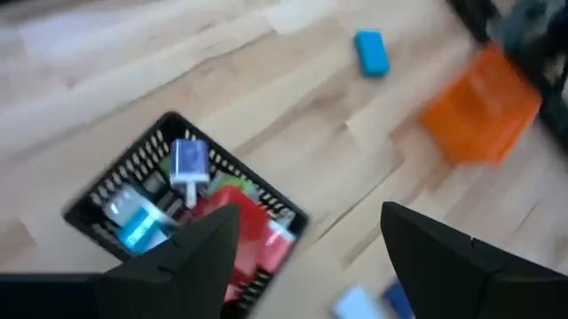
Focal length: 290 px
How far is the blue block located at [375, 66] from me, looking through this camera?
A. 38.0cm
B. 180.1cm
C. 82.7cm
A
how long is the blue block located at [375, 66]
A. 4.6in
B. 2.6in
B
